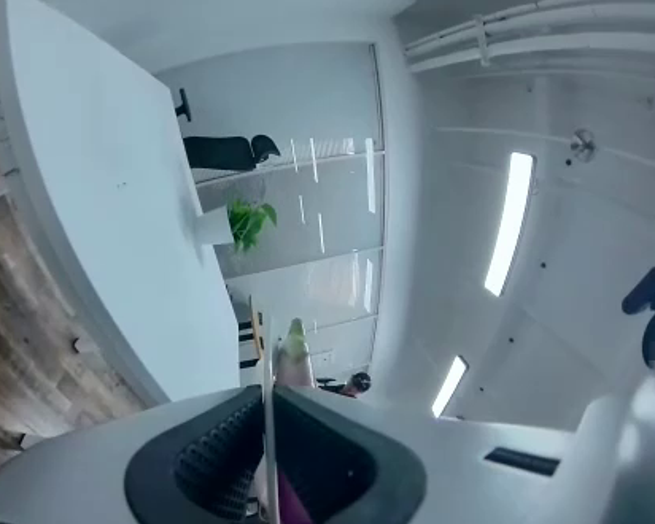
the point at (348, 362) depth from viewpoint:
3.77 m.
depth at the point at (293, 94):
1.86 m.
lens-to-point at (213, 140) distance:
1.48 m.
